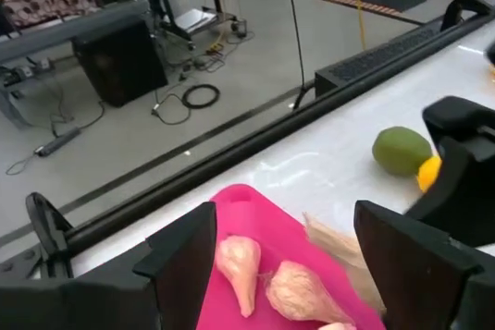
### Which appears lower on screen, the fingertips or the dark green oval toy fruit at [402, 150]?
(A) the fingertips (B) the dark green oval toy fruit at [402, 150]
A

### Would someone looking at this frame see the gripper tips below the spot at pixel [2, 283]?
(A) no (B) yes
A

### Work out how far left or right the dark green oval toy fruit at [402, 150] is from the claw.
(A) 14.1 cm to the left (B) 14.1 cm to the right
B

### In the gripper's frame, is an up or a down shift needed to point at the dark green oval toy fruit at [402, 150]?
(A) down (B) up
A

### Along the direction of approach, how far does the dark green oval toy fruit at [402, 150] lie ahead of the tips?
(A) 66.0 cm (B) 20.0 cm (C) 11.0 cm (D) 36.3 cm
B

